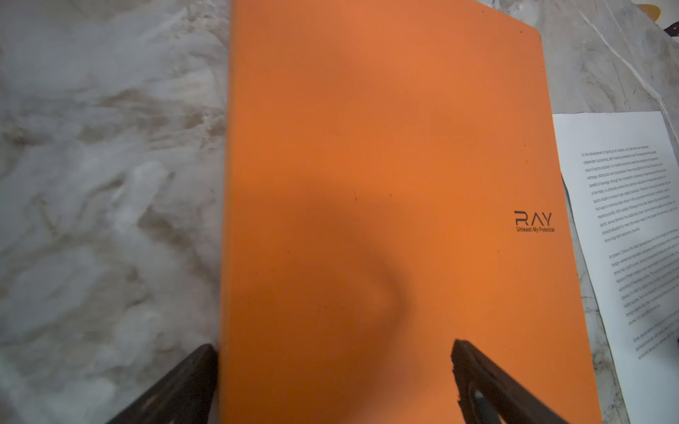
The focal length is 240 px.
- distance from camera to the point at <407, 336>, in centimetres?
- Roughly 11.5 cm from the viewpoint.
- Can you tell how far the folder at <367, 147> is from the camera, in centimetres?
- 11.8 cm.
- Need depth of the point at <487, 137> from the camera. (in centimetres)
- It's about 15.2 cm away.
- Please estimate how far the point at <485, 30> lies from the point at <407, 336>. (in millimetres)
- That's roughly 194 mm.
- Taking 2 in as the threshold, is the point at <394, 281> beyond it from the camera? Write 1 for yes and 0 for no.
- 1
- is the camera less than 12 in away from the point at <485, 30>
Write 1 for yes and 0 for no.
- 1
